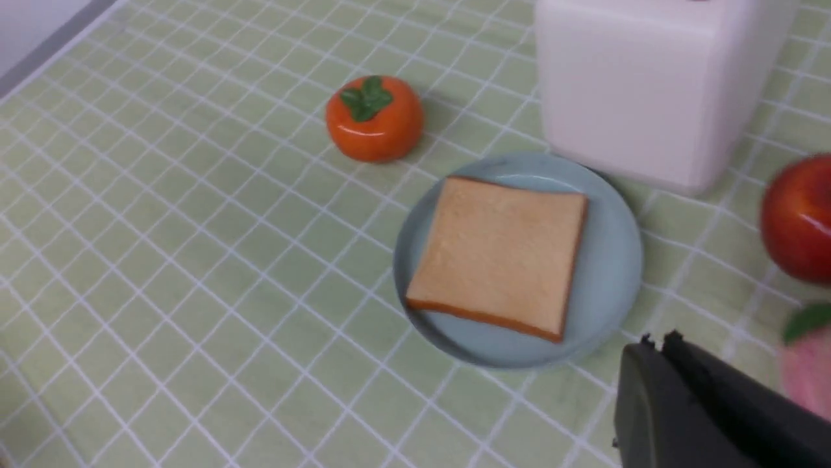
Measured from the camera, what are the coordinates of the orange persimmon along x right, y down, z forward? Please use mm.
[-49, -122, 526]
